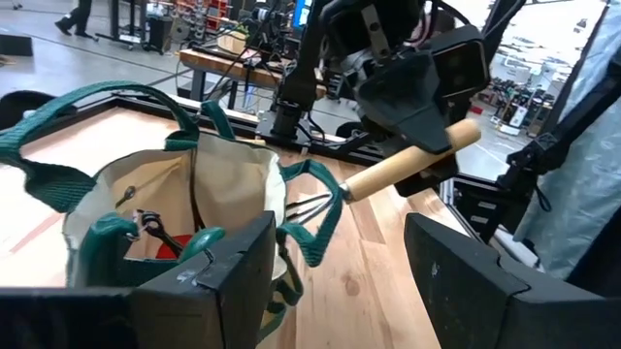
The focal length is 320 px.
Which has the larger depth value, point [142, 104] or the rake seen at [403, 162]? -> point [142, 104]
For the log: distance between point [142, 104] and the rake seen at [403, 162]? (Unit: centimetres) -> 67.8 cm
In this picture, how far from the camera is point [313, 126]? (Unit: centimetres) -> 79.0 cm
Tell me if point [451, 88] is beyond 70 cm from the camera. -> no
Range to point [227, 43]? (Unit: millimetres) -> 2106 mm
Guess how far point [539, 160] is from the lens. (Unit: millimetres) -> 761 mm
